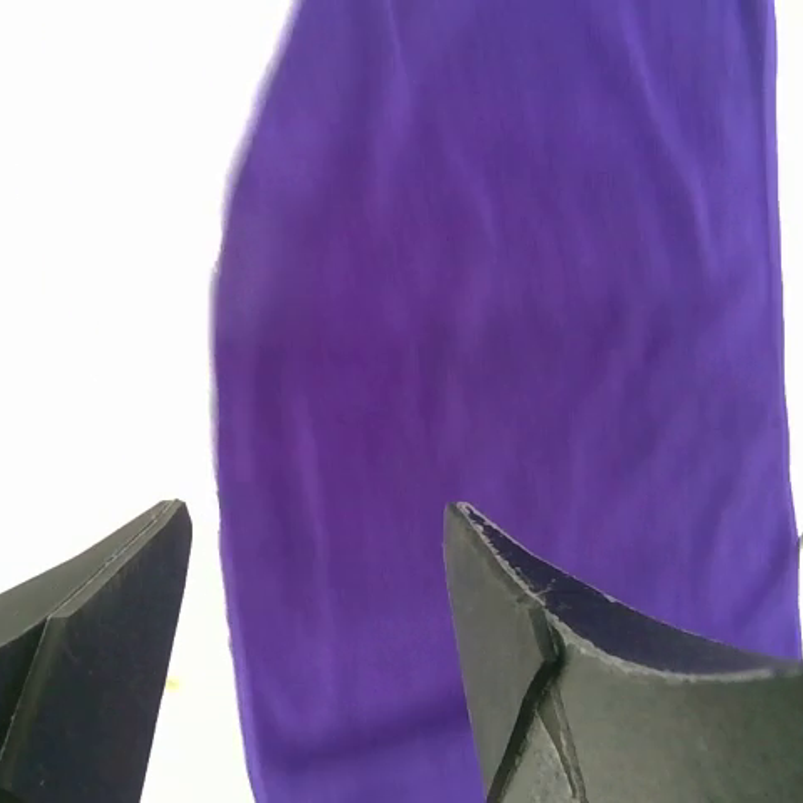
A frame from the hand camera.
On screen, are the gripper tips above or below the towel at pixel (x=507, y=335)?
The gripper tips appear below the towel at pixel (x=507, y=335) in the photo.
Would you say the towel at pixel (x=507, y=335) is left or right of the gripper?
Confirmed: right.
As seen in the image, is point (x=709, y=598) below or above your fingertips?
Point (x=709, y=598) appears below the fingertips in the image.
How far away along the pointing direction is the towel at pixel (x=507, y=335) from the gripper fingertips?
Close to 12.7 cm.
